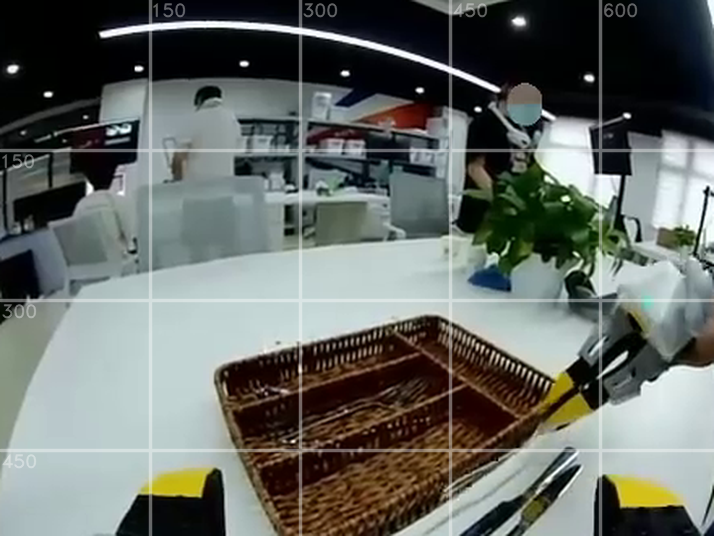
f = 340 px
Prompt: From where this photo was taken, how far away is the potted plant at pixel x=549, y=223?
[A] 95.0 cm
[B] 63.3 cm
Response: B

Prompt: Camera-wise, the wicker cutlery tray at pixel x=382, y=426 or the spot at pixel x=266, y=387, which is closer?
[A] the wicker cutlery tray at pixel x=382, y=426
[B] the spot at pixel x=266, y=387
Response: A

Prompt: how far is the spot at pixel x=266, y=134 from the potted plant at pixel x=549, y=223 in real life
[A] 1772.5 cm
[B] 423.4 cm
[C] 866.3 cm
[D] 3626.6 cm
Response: B

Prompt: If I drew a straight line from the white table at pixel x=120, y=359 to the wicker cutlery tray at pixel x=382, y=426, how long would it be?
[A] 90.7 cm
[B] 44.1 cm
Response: B

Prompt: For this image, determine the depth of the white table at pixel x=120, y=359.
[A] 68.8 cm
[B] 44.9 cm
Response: B

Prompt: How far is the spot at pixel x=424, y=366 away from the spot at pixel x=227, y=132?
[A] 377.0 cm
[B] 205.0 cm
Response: B

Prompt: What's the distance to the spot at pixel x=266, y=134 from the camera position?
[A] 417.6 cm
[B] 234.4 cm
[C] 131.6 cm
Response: A

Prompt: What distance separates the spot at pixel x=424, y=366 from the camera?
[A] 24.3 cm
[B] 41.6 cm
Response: B

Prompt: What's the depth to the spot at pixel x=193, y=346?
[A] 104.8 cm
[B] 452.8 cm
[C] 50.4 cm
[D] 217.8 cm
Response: C

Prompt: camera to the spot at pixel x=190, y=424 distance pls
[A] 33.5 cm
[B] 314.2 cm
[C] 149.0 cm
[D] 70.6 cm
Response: A

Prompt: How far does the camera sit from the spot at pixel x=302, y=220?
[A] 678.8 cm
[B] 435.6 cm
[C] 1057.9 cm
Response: B

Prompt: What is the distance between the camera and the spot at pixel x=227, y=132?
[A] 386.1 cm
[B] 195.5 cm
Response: B

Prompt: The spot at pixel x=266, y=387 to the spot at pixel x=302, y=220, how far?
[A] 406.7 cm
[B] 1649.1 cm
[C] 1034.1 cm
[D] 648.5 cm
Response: A

